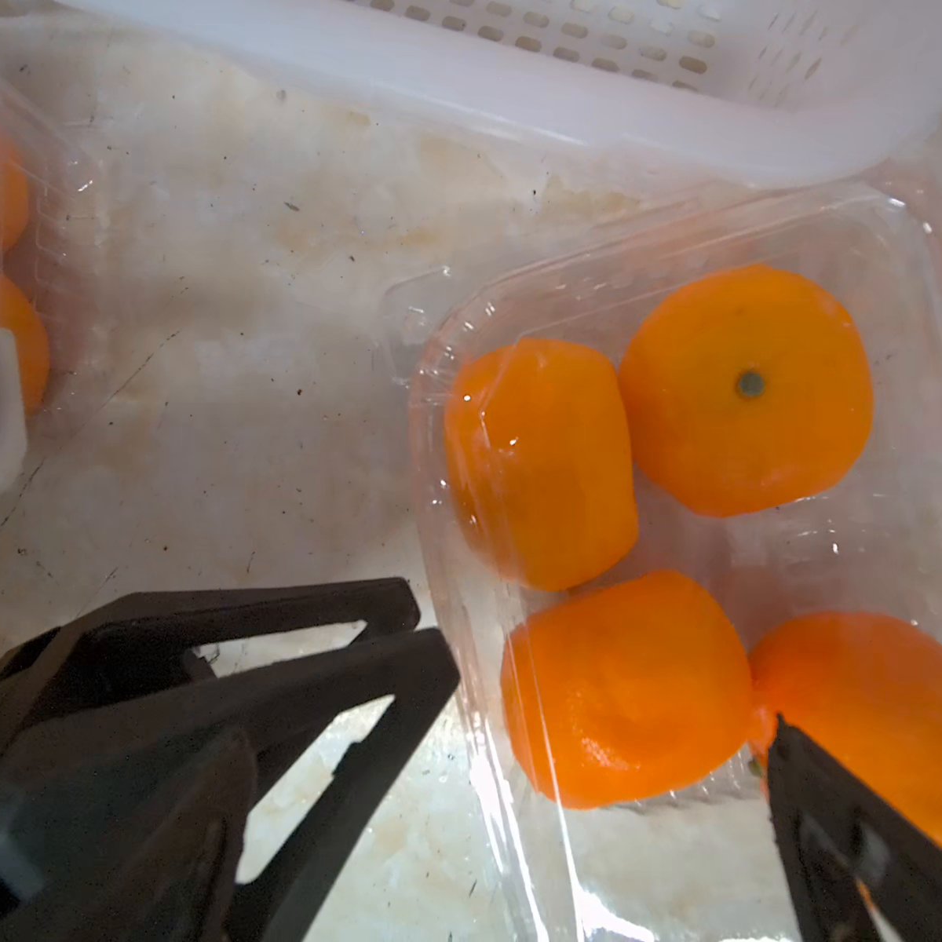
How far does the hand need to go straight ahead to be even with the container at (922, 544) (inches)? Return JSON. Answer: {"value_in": 4.2}
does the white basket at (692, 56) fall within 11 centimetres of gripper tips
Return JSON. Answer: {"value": false}
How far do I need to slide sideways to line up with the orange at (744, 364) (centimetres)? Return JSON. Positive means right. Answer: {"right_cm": 7.1}
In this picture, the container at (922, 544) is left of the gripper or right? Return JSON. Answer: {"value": "right"}
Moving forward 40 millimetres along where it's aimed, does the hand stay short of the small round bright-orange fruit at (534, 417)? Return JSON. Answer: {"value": true}
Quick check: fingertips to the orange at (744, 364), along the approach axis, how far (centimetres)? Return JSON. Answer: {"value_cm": 9.1}
